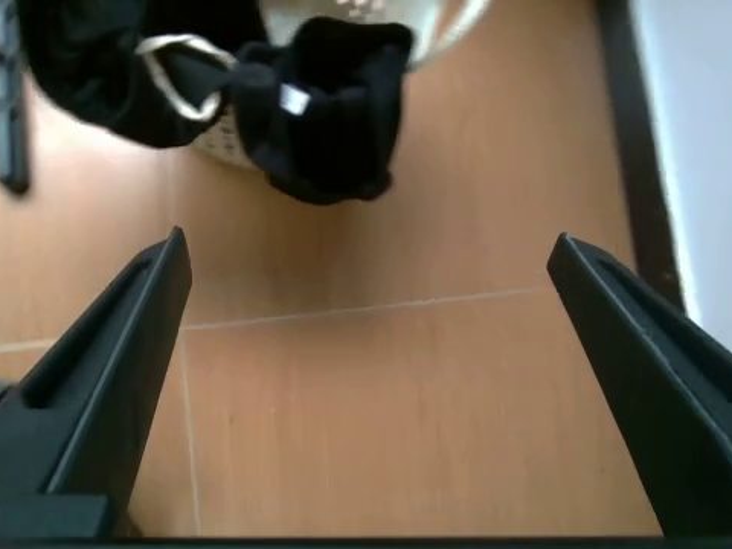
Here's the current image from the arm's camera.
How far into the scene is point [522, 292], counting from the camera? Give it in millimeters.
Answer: 838mm
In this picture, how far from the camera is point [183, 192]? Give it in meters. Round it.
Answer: 0.74m
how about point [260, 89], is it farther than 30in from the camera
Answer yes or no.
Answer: No
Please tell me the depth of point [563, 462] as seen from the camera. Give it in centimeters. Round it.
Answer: 79cm
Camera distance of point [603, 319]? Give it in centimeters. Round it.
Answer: 17cm
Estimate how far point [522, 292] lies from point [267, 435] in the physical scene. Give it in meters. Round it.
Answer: 0.47m
